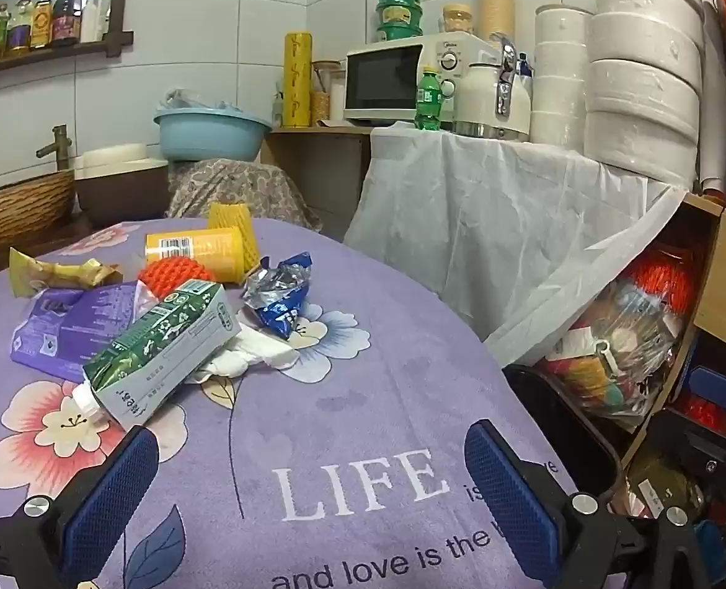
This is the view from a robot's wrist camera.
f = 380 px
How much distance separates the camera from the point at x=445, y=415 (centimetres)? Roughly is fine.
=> 26 cm
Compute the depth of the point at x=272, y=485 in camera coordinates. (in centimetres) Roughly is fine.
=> 19 cm
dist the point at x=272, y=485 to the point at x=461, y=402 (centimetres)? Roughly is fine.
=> 16 cm
